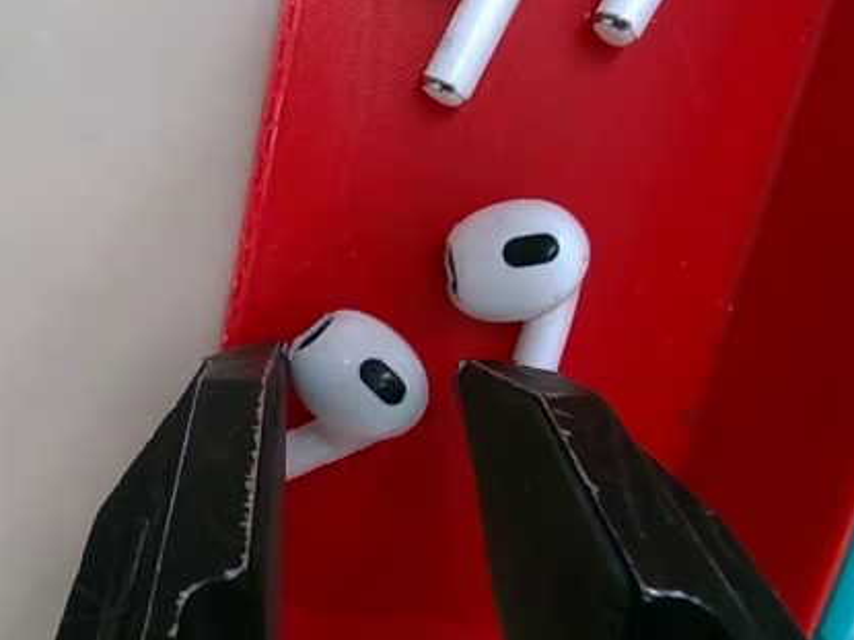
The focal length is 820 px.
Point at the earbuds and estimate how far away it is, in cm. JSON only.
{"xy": [359, 377], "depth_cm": 10.0}
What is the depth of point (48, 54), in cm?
9.7
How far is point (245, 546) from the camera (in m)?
0.062
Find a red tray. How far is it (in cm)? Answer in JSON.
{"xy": [780, 184], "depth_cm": 11.1}
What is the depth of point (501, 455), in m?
0.087
